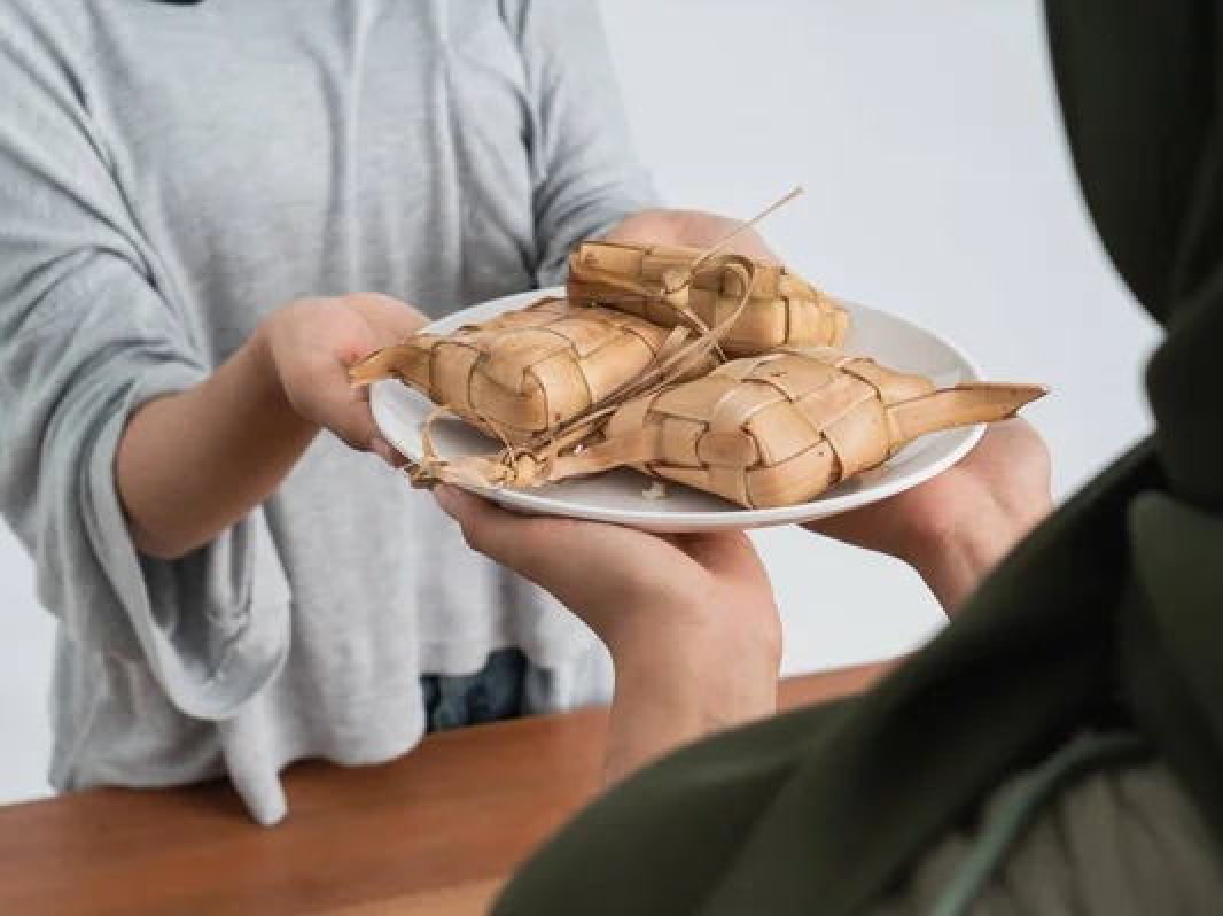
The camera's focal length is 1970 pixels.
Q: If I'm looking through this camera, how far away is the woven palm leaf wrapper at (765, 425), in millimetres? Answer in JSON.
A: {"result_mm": 736}
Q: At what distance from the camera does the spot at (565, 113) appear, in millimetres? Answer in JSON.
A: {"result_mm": 1099}
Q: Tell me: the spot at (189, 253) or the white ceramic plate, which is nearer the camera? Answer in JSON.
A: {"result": "white ceramic plate"}
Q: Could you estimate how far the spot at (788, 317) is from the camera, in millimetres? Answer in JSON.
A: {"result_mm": 832}
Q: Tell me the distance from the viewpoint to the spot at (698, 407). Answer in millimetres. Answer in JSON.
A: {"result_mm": 760}
